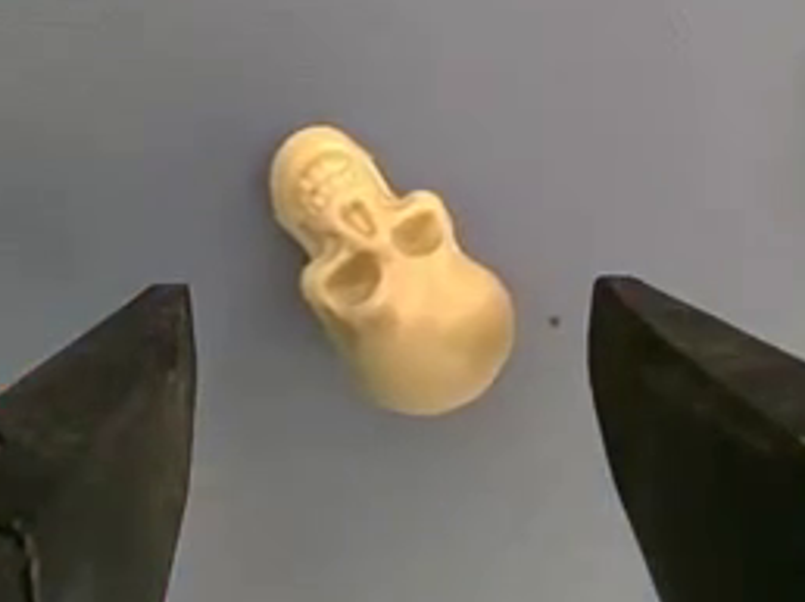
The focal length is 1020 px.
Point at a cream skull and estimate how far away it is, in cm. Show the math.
Pixel: (413, 307)
Edge pixels: (297, 133), (473, 397)
Span in the image = sqrt((473 - 297)^2 + (397 - 133)^2) = 317 px
Physical span ≈ 3.5 cm
Depth = focal length * physical span / span in the image = 1020 * 3.5 / 317 = 11.3 cm
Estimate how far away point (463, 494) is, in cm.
12.8
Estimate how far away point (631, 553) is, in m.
0.13
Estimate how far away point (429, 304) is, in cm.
10.6
